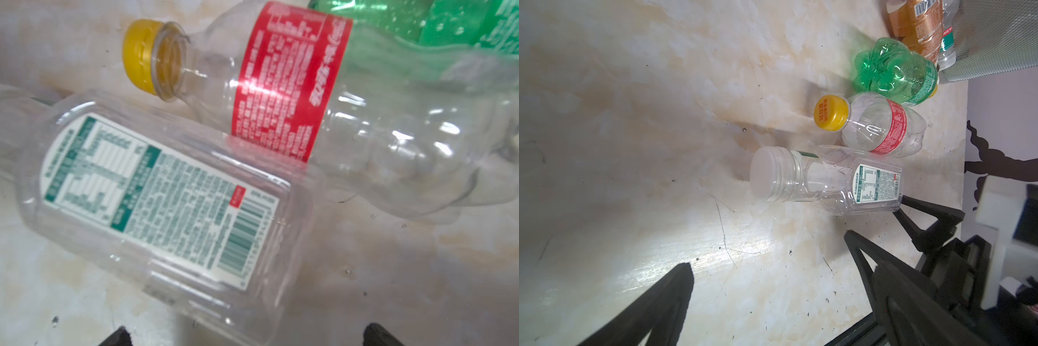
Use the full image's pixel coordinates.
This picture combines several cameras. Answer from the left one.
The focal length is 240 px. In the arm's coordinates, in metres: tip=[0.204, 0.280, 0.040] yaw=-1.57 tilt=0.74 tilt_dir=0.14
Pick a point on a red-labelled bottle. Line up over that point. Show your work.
Red-labelled bottle: pixel (284, 92)
Going straight down, the gripper lands at: (250, 324)
Error right in the picture ≈ 0.018 m
Error up in the picture ≈ 0.079 m
Picture right, in the arm's axes = (cos(yaw), sin(yaw)) = (cos(-1.57), sin(-1.57)) = (0.001, -1.000)
Picture up, in the arm's axes = (-sin(yaw), cos(yaw)) = (1.000, 0.001)
Move = error right × picture right + error up × picture up = 0.018 × (0.001, -1.000) + 0.079 × (1.000, 0.001) = (0.079, -0.018) m
Goal = tip + move = (0.204, 0.280) + (0.079, -0.018) = (0.283, 0.262) m
Length of the move = √(0.079² + (-0.018)²) = 0.081 m
Lined up to begin with (within 0.02 m)? 0.081 ≥ 0.02, so no
